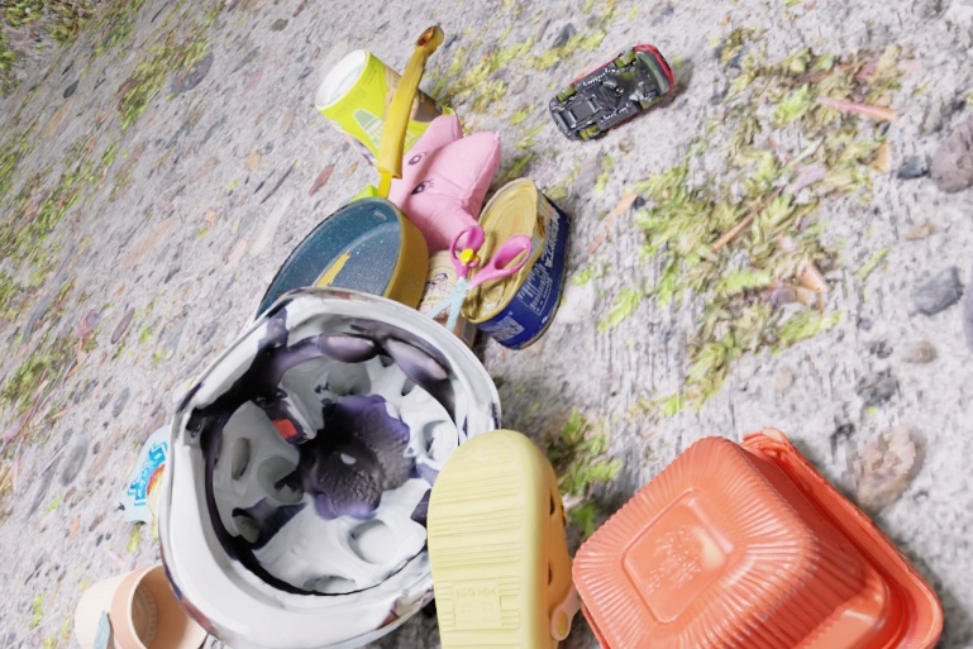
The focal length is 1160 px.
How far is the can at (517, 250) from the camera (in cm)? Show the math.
Opposite edges: (534, 183), (501, 345)
Physical span ≈ 13.6 cm
Apparent span = √((534 - 501)² + (345 - 183)²) = 165 px
Distance from the camera = focal length · physical span / apparent span = 1160 · 13.6 / 165 = 95.6 cm
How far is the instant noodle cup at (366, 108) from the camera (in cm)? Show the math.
Opposite edges: (335, 63), (414, 143)
Physical span ≈ 12.0 cm
Apparent span = √((414 - 335)² + (143 - 63)²) = 112 px
Distance from the camera = focal length · physical span / apparent span = 1160 · 12.0 / 112 = 124.3 cm
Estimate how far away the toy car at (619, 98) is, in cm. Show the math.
Opposite edges: (558, 128), (667, 62)
Physical span ≈ 10.9 cm
Apparent span = √((667 - 558)² + (128 - 62)²) = 127 px
Distance from the camera = focal length · physical span / apparent span = 1160 · 10.9 / 127 = 99.6 cm
